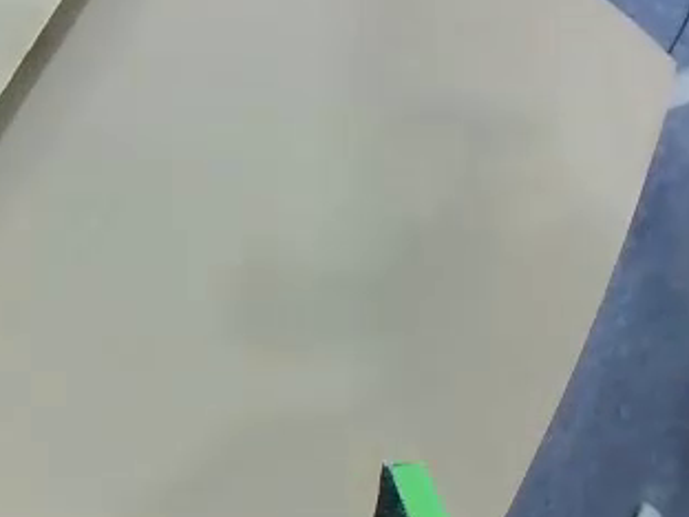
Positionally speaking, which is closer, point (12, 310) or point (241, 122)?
point (12, 310)

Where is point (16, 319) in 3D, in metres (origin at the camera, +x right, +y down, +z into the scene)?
(-0.159, 0.029, 0.365)

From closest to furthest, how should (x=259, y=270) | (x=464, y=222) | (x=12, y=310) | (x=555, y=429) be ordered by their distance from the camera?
(x=12, y=310), (x=259, y=270), (x=464, y=222), (x=555, y=429)

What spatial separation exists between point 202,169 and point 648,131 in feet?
0.979

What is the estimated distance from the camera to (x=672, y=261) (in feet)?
5.280

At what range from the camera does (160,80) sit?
1.310 ft

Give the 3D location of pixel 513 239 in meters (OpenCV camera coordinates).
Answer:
(0.099, -0.011, 0.460)

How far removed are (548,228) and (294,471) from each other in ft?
0.674

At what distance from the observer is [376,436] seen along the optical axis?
0.422 m

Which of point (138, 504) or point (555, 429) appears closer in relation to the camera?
point (138, 504)

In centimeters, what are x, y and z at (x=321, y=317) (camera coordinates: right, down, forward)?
(-1.2, 3.0, 41.7)

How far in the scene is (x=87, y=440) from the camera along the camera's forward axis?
1.217 ft

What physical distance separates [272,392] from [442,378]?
0.097m

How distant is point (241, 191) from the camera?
0.408 metres

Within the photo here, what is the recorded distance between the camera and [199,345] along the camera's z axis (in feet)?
1.293

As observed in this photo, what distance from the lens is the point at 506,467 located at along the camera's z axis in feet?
1.461

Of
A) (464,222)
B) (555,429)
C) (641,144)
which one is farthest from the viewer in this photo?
(555,429)

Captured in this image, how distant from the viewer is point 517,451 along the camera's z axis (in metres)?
0.449

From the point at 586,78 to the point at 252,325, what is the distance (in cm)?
26.7

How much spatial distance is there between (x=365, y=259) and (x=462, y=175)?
0.078 meters

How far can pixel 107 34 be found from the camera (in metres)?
0.392

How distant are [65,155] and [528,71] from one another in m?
0.279

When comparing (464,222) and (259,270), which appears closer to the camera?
(259,270)
